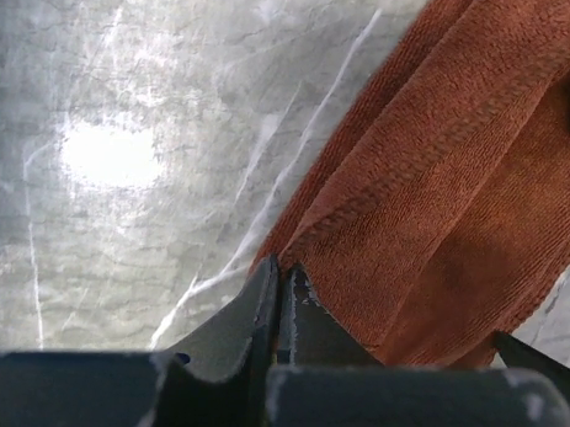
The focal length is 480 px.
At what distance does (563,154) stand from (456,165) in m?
0.05

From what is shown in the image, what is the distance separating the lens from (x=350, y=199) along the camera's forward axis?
0.15 m

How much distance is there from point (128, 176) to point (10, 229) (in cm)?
4.7

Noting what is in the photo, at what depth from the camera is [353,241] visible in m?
0.18

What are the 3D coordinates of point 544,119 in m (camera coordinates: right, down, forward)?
(0.097, -0.035, 0.174)

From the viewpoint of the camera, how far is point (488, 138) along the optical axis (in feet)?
0.54

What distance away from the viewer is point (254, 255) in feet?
0.62

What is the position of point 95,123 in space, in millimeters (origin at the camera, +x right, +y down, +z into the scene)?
(-64, -30, 164)

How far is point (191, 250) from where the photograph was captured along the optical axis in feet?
0.61

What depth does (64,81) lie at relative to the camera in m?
0.16

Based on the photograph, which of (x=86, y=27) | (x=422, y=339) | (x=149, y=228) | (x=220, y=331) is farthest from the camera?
(x=422, y=339)

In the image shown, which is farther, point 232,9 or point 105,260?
point 105,260

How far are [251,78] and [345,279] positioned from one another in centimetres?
8.2

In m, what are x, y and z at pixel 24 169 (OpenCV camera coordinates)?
(-0.089, -0.015, 0.168)

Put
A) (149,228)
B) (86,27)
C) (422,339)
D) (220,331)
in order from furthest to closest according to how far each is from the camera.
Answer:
1. (422,339)
2. (149,228)
3. (86,27)
4. (220,331)

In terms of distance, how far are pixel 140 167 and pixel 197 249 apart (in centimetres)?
3.7

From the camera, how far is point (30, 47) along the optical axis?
0.15 meters

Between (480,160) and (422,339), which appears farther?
(422,339)

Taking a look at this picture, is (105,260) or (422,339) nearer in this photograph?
(105,260)

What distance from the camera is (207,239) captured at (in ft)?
0.61

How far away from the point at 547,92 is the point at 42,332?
0.699 ft

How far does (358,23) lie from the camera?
161mm

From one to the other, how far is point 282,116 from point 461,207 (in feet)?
0.25
